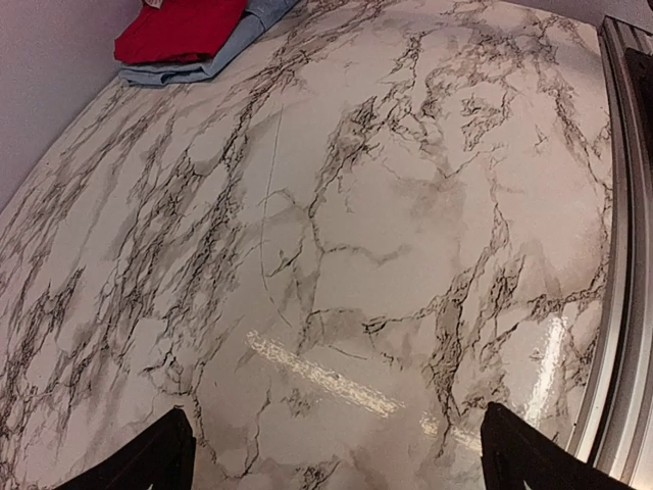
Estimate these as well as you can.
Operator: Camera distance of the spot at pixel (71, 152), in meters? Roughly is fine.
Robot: 0.38
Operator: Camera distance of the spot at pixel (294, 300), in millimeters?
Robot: 206
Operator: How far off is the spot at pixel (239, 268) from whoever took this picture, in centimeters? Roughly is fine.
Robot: 23
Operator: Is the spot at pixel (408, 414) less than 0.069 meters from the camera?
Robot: no
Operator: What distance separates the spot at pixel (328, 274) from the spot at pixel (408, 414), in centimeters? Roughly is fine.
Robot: 10
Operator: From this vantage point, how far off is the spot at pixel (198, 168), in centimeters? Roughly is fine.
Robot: 28
